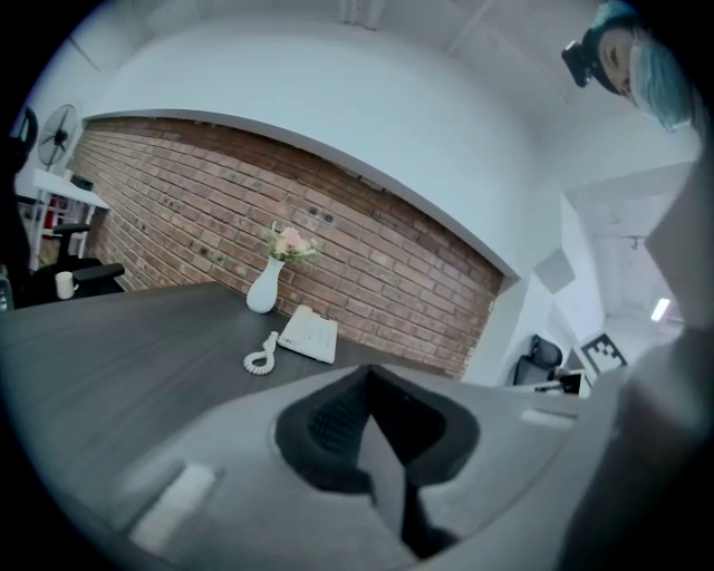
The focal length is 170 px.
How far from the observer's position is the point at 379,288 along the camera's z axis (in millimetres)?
742

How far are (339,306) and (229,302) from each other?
426mm

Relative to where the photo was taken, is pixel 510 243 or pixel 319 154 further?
pixel 510 243

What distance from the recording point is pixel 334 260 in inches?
27.37

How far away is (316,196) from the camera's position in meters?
0.661

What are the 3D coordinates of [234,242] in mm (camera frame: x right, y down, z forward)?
(-539, -178, 604)

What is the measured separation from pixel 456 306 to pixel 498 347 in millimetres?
353

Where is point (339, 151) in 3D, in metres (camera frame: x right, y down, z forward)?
(-0.084, -0.509, 0.538)

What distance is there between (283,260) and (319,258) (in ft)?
0.518

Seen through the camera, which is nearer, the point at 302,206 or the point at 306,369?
the point at 306,369

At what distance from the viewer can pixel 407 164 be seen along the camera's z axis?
58.4 centimetres

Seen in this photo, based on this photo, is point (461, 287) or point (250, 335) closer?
point (250, 335)

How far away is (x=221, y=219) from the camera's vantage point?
0.581 meters

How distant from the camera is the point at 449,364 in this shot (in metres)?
0.853

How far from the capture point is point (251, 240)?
0.619m

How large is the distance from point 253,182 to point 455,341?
1295 millimetres

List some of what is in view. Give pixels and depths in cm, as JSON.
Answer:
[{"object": "telephone", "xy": [309, 334], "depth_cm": 49.4}]

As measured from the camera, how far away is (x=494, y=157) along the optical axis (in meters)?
0.674
